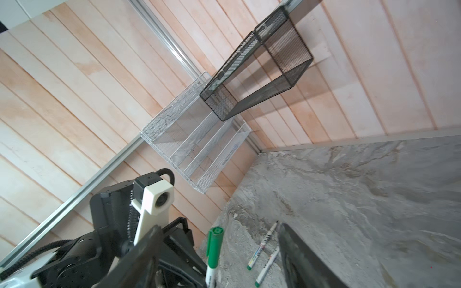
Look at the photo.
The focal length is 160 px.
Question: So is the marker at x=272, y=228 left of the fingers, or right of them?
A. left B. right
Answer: B. right

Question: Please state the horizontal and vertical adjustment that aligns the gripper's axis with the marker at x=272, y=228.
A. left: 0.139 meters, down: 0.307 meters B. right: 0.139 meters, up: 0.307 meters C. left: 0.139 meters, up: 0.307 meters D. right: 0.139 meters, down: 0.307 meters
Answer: D. right: 0.139 meters, down: 0.307 meters

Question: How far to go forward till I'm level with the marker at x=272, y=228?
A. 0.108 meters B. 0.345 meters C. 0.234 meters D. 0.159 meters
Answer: C. 0.234 meters

